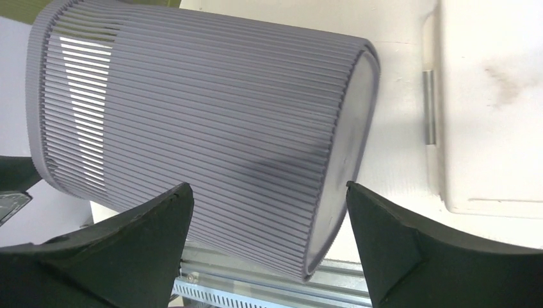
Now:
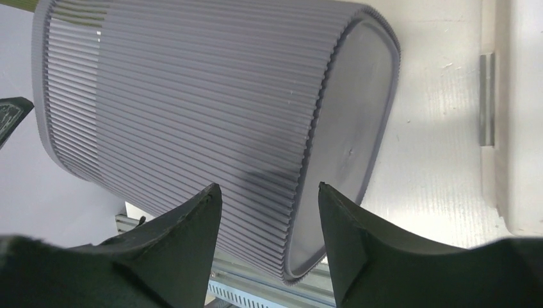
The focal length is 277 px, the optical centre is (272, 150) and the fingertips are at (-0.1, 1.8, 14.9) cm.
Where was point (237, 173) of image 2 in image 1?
[237, 169]
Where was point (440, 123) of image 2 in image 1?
[396, 126]
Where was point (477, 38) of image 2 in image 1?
[420, 57]
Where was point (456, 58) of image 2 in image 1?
[405, 73]
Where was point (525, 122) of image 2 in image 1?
[454, 125]
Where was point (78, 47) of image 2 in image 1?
[78, 60]
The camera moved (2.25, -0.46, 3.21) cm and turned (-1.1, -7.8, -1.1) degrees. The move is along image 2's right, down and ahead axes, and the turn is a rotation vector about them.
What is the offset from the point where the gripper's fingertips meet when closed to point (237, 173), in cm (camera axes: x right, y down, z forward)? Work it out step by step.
Match in image 1: (237, 169)
Lens distortion: small
With the camera's turn undone = (237, 169) rotated by (1.1, 7.8, 1.1) degrees = (275, 163)
Disparity in x = 275 - 237 = 38 px
Pixels from centre = 275 - 272 = 3 px
Depth = (focal length × move right - pixels from centre × move ahead) / disparity = (277 × 2.25 - 3 × 3.21) / 38 = (623.25 - 9.63) / 38 = 613.62 / 38 = 16.1 cm
Right of the camera = (x - centre x) × depth / focal length = (237 - 272) × 16.1 / 277 = -2.0 cm
Down from the camera = (y - centre y) × depth / focal length = (173 - 150) × 16.1 / 277 = 1.3 cm
From the fingertips = (right, down, depth) - fingertips = (-2.0, 1.3, 16.1) - (-0.1, 1.8, 14.9) = (-1.9, -0.5, 1.2) cm
Would closing now pinch that exact spot? maybe
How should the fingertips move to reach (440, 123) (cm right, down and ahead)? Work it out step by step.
Match in image 1: (396, 126)
Lens distortion: small
With the camera's turn undone = (396, 126) rotated by (1.1, 7.8, 1.1) degrees = (445, 122)
Disparity in x = 445 - 440 = 5 px, too small to triangulate
Depth ≈ 28.0 cm
Right of the camera = (x - centre x) × depth / focal length = (440 - 272) × 28.0 / 277 = 17.0 cm
Down from the camera = (y - centre y) × depth / focal length = (123 - 150) × 28.0 / 277 = -2.7 cm
From the fingertips = (right, down, depth) - fingertips = (17.0, -2.7, 28.0) - (-0.1, 1.8, 14.9) = (17.1, -4.5, 13.1) cm
Would closing now pinch that exact spot? no
